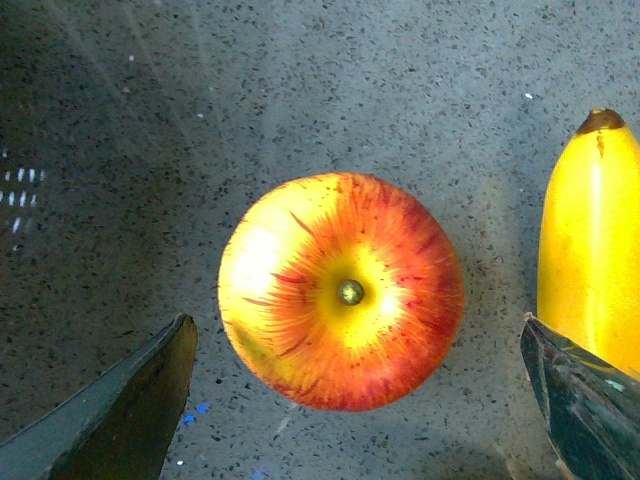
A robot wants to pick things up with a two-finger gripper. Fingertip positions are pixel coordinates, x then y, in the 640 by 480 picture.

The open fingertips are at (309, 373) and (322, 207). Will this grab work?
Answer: No

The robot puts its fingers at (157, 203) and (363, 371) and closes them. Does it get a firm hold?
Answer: No

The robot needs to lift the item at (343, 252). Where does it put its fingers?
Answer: [[325, 429], [339, 159]]

